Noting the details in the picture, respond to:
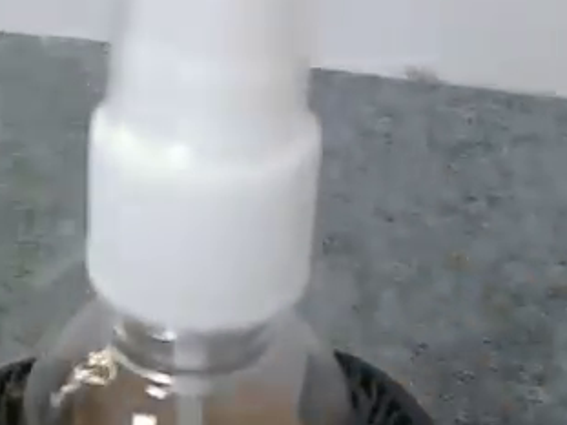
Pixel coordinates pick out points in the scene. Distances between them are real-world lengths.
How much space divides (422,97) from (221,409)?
0.240 metres

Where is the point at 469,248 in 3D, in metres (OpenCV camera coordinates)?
(0.059, 0.012, 0.267)

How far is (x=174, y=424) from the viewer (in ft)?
0.333

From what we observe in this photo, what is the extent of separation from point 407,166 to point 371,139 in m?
0.019

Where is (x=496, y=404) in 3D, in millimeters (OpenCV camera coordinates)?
(57, 52, 227)

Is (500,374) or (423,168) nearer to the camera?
(500,374)

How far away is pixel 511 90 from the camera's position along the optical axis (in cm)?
33.0

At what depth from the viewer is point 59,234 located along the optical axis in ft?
0.848

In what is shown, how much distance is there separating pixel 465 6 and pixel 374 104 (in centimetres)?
4.8

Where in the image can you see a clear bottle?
[194, 422]

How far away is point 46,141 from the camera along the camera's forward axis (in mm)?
292

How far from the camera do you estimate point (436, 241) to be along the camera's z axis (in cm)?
26.8

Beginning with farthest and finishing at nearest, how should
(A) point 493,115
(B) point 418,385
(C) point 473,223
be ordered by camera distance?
(A) point 493,115 > (C) point 473,223 > (B) point 418,385

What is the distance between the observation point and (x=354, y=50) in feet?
1.074

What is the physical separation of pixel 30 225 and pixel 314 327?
98 mm

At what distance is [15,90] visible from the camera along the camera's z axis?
312mm

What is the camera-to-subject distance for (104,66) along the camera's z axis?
326mm

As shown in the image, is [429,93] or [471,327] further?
[429,93]
